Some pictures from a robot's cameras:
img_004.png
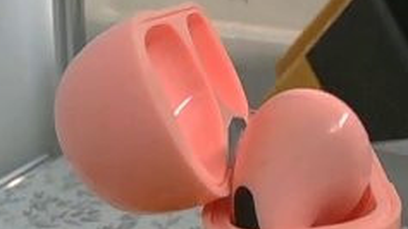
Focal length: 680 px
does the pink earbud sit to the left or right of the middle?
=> right
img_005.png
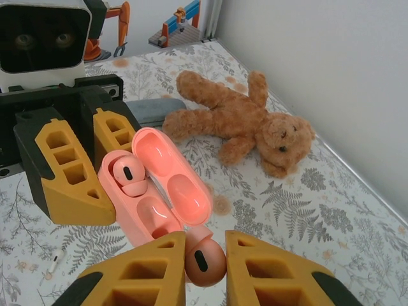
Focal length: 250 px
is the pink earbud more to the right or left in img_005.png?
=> left
